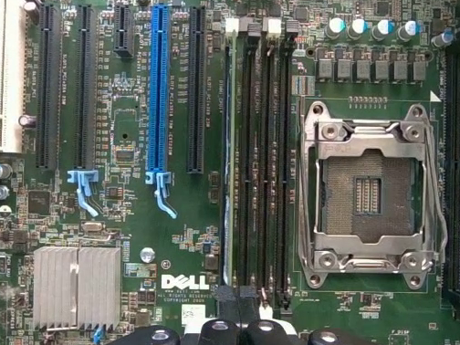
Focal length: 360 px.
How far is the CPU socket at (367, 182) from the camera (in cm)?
19.7
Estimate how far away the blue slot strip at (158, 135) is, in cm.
19.3
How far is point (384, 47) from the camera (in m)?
0.201
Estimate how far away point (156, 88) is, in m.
0.193
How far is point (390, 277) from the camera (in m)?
0.200
